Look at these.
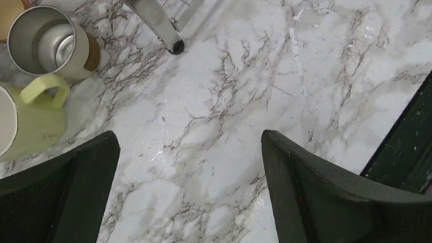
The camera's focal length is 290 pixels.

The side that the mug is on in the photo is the left.
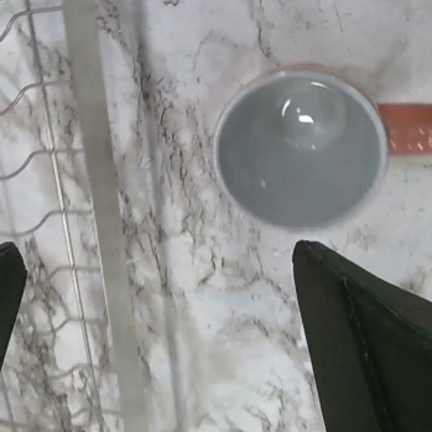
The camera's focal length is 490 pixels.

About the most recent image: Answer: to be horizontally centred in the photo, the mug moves left.
